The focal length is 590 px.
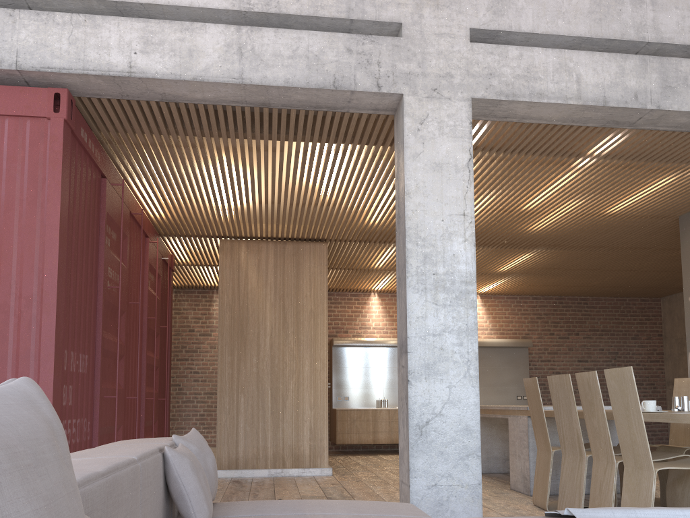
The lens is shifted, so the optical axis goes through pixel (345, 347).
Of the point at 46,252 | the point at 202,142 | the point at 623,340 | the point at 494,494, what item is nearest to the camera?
the point at 46,252

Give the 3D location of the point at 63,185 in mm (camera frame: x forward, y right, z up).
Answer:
(4176, -1988, 1151)

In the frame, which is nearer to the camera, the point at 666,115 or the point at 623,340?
the point at 666,115

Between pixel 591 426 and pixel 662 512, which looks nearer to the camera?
pixel 662 512

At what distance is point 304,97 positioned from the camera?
4.45m

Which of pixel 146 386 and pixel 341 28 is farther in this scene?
pixel 146 386

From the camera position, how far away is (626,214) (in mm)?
7303

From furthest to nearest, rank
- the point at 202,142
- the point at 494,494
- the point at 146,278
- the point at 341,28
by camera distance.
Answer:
the point at 146,278 → the point at 494,494 → the point at 202,142 → the point at 341,28

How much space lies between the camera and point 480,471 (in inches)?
166

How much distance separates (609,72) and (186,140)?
3530mm

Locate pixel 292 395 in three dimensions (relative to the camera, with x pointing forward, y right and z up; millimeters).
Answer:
(7974, -714, -640)

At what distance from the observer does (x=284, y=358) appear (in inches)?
315

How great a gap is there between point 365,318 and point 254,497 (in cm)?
668

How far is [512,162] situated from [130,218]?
396cm

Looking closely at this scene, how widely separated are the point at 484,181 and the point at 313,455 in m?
4.09

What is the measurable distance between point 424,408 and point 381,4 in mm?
3037

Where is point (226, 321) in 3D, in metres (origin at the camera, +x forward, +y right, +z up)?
(7.95, -1.60, 0.36)

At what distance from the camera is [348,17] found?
4.40m

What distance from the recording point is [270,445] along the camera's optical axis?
787cm

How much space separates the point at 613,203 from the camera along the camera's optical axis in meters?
6.87

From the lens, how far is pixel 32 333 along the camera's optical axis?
13.2 feet

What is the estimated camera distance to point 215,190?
6511 mm

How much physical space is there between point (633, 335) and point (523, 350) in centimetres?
282
